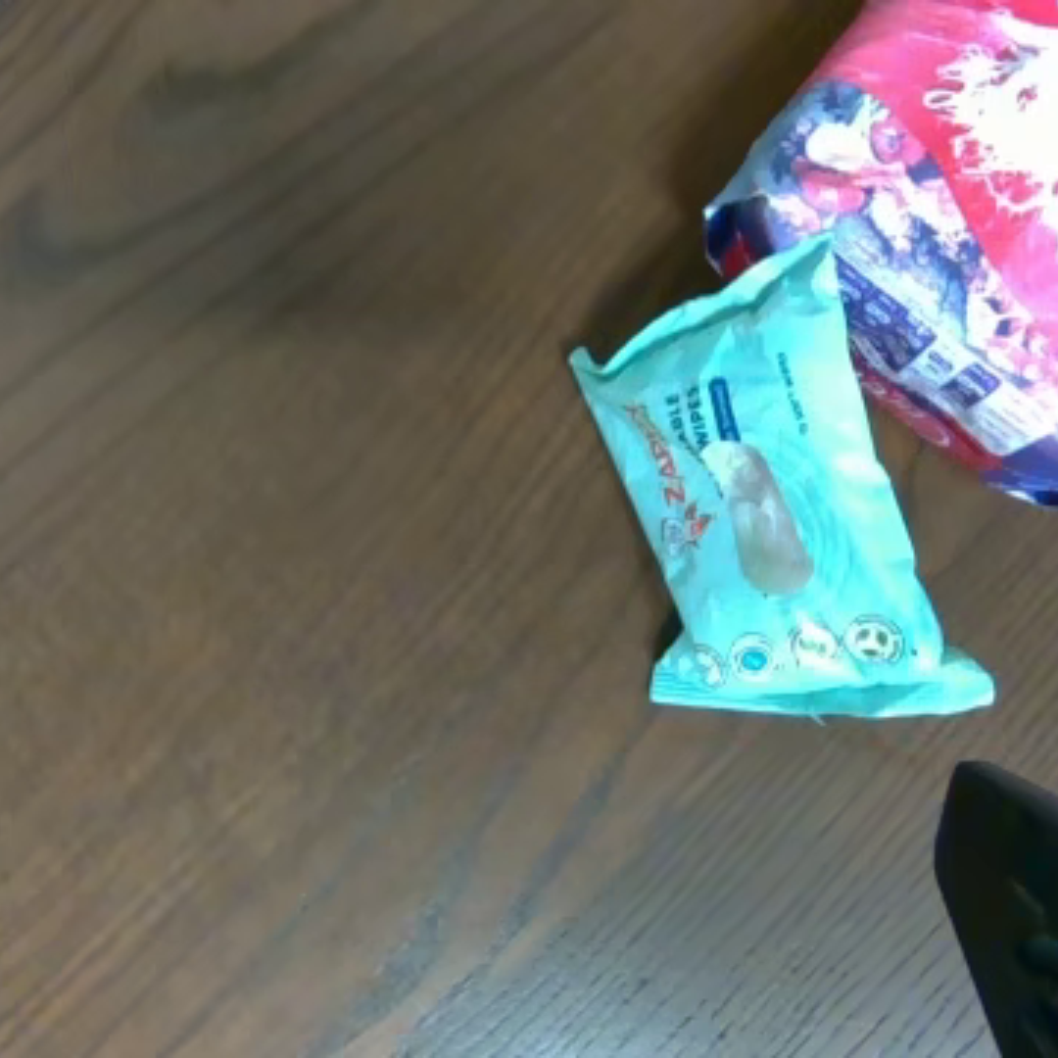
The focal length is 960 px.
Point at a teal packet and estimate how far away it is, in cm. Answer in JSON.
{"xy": [721, 398], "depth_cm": 25.2}
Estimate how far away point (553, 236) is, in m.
0.303
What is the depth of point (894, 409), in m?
0.273
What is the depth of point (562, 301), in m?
0.300
